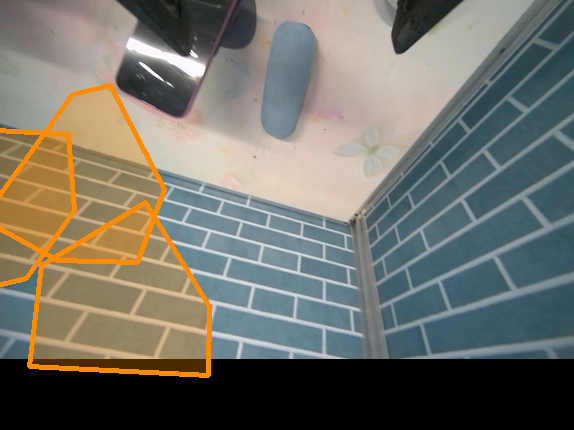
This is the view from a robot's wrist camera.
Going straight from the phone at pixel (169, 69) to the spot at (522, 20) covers 44.8 centimeters.
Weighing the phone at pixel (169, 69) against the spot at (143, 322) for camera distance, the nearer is the phone at pixel (169, 69).
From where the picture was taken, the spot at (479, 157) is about 30.5 centimeters away.
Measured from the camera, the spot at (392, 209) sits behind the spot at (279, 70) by 20.0 centimeters.
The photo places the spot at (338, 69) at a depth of 29.5 centimeters.
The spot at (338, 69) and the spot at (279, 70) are 8.8 centimeters apart.
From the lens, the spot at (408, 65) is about 28.2 centimeters away.
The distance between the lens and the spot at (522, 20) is 26.9 centimeters.
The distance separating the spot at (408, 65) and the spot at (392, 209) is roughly 30.5 centimeters.
